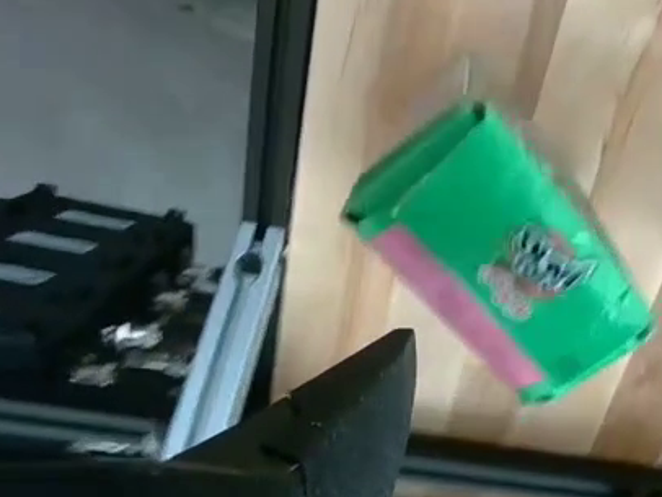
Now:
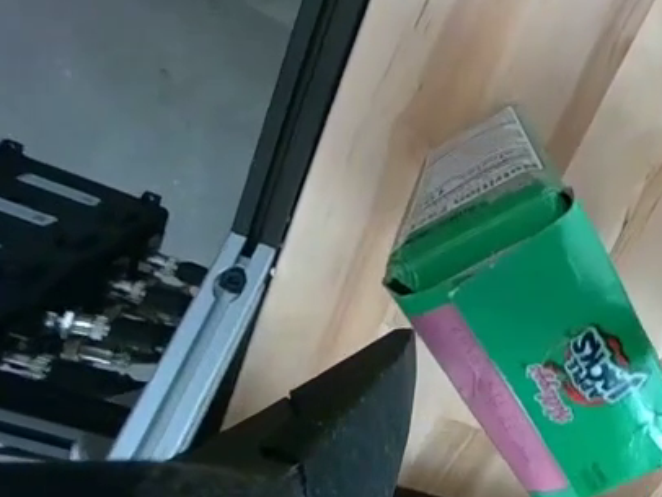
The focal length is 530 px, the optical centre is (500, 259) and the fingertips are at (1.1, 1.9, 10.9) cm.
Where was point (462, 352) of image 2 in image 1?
[420, 266]
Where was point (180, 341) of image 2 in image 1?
[213, 327]
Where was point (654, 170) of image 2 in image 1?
[623, 89]
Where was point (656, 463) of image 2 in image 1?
[622, 344]
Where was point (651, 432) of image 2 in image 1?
[610, 315]
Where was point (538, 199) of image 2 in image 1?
[457, 119]
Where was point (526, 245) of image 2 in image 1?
[450, 160]
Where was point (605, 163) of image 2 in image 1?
[575, 91]
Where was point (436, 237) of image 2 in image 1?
[378, 170]
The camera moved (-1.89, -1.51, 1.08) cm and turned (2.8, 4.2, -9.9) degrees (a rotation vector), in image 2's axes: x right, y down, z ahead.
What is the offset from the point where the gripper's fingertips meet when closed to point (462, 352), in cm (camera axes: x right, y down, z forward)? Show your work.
Match in image 1: (420, 266)
Lens distortion: small
Corrected for the turn = (420, 266) rotated by (-2.8, -4.2, 9.9) degrees = (378, 275)
Disparity in x = 378 - 462 = -84 px
Pixels from centre = 378 - 500 = -122 px
Depth = (focal length * move right - pixels from centre * move ahead) / disparity = (530 * (-1.89) - (-122) * 1.08) / (-84) = (-1001.7 - (-131.76)) / (-84) = -869.94 / (-84) = 10.4 cm
Right of the camera = (x - centre x) * depth / focal length = (462 - 500) * 10.4 / 530 = -0.7 cm
Down from the camera = (y - centre y) * depth / focal length = (352 - 259) * 10.4 / 530 = 1.8 cm
Offset = (right, down, depth) - fingertips = (-0.7, 1.8, 10.4) - (1.1, 1.9, 10.9) = (-1.8, -0.1, -0.5) cm
If I closed now, would that point be between the fingertips? yes
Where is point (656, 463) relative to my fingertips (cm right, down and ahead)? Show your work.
Match in image 1: (622, 344)
Lens distortion: small
Corrected for the turn = (622, 344) rotated by (-2.8, -4.2, 9.9) degrees = (564, 386)
Disparity in x = 564 - 656 = -92 px
Pixels from centre = 564 - 500 = 64 px
Depth = (focal length * move right - pixels from centre * move ahead) / disparity = (530 * (-1.89) - 64 * 1.08) / (-92) = (-1001.7 - 69.12) / (-92) = -1070.82 / (-92) = 11.6 cm
Right of the camera = (x - centre x) * depth / focal length = (656 - 500) * 11.6 / 530 = 3.4 cm
Down from the camera = (y - centre y) * depth / focal length = (463 - 259) * 11.6 / 530 = 4.5 cm
Offset = (right, down, depth) - fingertips = (3.4, 4.5, 11.6) - (1.1, 1.9, 10.9) = (2.3, 2.6, 0.7) cm
If I closed now, would that point be between the fingertips? no
